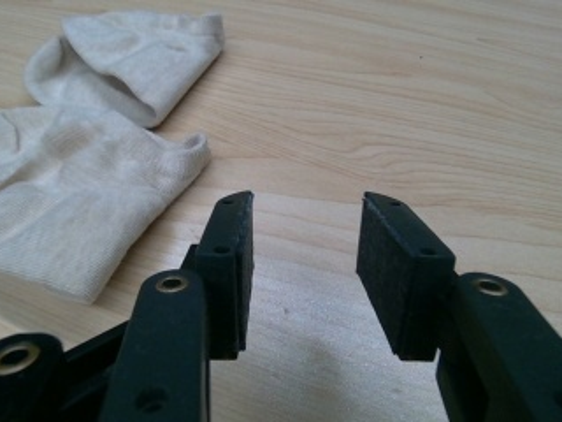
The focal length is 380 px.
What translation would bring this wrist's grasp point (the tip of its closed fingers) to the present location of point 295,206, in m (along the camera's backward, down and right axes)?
(-0.051, -0.008, -0.001)

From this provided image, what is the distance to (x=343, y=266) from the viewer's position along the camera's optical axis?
5.80 inches

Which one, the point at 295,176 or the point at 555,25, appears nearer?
the point at 295,176

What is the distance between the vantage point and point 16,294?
5.29 inches

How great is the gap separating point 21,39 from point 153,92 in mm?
126

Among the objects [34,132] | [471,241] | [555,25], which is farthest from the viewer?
[555,25]

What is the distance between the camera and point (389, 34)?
257 millimetres

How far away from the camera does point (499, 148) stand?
19.2 centimetres

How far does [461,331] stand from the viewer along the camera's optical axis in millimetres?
65

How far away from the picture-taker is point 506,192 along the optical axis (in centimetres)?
17.4

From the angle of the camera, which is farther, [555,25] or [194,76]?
[555,25]

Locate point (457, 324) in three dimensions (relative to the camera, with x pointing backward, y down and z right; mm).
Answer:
(-66, 20, 30)

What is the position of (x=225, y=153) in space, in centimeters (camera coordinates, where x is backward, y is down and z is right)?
(-18.1, -2.7, -2.6)

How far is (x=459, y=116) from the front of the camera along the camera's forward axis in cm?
20.6

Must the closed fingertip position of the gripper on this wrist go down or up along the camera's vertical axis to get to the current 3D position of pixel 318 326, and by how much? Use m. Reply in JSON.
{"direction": "down", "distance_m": 0.033}

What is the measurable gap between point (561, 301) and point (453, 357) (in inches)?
4.13

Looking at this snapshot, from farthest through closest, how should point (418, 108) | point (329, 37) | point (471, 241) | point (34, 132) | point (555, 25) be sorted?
point (555, 25), point (329, 37), point (418, 108), point (34, 132), point (471, 241)

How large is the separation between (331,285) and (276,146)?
0.08 m

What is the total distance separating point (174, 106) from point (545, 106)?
0.20m

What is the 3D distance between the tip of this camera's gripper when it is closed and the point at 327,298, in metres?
0.04

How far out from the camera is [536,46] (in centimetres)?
25.5

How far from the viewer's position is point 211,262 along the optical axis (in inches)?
2.84

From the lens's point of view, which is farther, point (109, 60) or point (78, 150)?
point (109, 60)

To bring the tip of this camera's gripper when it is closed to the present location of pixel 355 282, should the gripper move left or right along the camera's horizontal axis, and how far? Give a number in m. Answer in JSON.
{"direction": "right", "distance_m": 0.021}

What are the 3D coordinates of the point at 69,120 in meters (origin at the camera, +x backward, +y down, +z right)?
(-0.172, -0.041, -0.097)

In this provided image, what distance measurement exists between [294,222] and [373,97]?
9.8 centimetres

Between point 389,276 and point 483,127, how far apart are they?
157 millimetres
